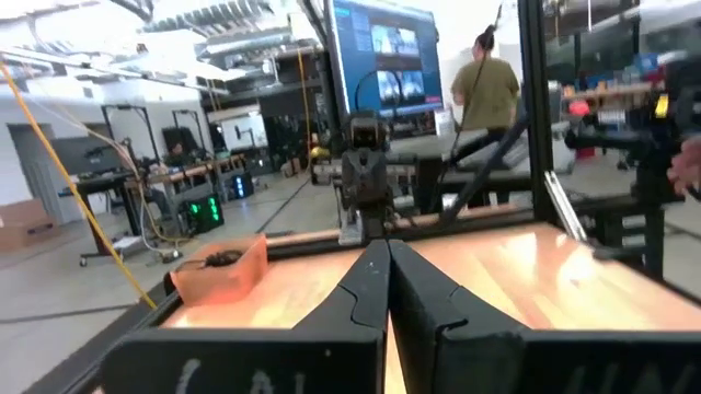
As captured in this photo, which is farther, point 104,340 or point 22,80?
point 22,80

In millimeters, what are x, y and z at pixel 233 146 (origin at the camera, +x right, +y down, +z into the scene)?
(-1976, -896, 5857)

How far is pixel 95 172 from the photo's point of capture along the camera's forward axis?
399.8 cm

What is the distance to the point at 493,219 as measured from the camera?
2.538 ft

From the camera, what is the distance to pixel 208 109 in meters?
5.754

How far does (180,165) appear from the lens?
5.165 m

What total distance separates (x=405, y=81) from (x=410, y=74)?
44mm

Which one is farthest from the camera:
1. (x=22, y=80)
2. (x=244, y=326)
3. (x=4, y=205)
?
(x=4, y=205)

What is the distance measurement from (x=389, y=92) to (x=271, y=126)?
5.006m

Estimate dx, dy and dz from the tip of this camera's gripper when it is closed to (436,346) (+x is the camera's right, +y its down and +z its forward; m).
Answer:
(0.004, 0.006, -0.048)

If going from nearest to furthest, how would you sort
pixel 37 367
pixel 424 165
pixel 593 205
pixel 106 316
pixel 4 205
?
pixel 593 205, pixel 424 165, pixel 37 367, pixel 106 316, pixel 4 205

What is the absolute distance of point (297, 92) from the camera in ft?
19.555

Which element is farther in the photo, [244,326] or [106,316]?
[106,316]

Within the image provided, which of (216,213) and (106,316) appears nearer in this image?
(106,316)

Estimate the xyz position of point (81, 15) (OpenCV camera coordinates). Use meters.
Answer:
(-3.461, -2.350, 4.466)

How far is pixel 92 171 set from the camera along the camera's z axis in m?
3.967

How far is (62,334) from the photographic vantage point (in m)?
2.447

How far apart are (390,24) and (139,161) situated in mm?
4215

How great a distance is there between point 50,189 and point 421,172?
6056mm

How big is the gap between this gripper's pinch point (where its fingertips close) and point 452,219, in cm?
69.5

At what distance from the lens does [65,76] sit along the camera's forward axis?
459.2 cm

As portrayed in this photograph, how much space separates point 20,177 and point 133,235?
2.085 meters

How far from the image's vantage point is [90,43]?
15.509 feet

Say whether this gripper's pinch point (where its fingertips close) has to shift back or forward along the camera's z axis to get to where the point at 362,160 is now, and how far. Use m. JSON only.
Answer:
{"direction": "forward", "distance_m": 0.482}

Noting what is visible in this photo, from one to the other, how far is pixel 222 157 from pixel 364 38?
5095 millimetres

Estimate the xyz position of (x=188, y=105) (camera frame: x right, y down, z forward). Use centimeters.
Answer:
(-259.5, -149.5, 556.9)

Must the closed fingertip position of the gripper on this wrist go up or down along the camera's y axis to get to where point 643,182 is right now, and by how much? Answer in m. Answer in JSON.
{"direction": "up", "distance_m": 0.058}
